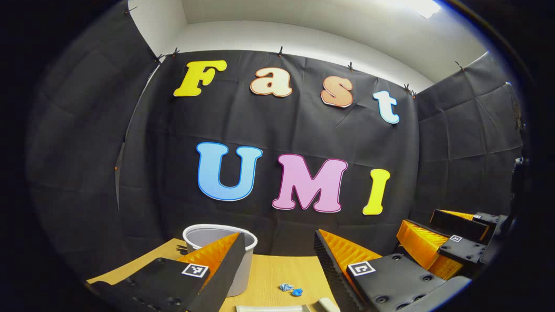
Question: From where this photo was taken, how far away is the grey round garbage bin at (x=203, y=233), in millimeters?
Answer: 502mm.

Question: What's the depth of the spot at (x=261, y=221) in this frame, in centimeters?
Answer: 74.8cm.

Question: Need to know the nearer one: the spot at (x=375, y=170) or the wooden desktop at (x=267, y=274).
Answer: The wooden desktop at (x=267, y=274).

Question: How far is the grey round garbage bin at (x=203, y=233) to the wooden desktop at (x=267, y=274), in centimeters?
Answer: 33.1cm.

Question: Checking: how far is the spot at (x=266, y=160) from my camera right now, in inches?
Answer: 31.4in.

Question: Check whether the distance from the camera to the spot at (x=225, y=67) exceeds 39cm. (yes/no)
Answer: Yes.

